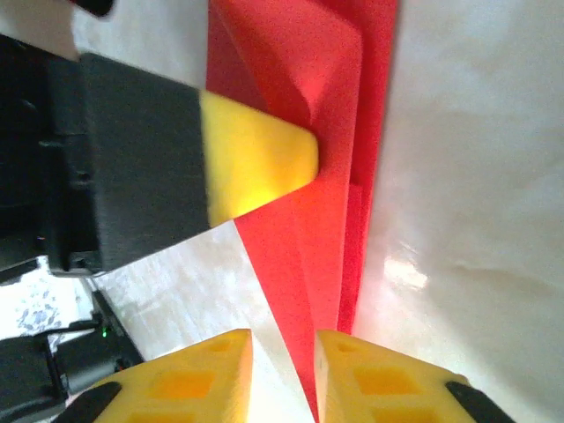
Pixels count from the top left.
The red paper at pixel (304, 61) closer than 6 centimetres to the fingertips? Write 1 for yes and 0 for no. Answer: 0
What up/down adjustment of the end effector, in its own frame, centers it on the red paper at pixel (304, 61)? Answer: 6.9 centimetres up
